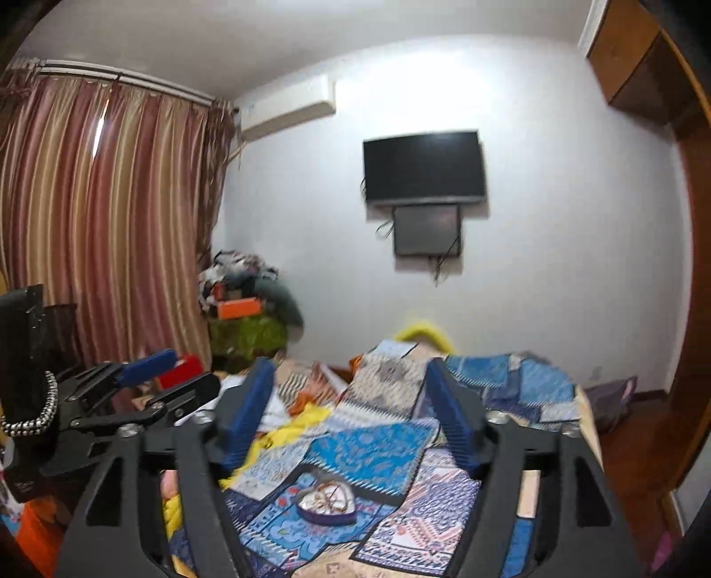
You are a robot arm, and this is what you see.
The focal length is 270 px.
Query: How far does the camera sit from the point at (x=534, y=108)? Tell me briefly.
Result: The camera is 112 cm from the point at (x=534, y=108).
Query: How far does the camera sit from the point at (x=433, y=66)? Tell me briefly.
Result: The camera is 133 cm from the point at (x=433, y=66).
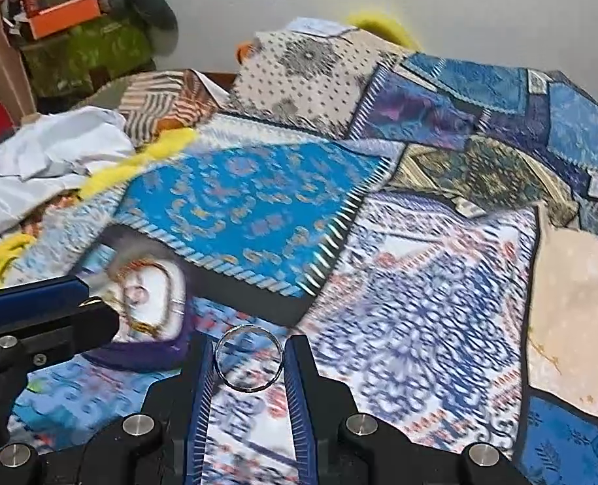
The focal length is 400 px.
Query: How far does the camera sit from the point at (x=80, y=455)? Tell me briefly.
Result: The camera is 6 cm from the point at (x=80, y=455).
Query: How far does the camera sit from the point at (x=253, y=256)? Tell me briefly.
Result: The camera is 34 cm from the point at (x=253, y=256).
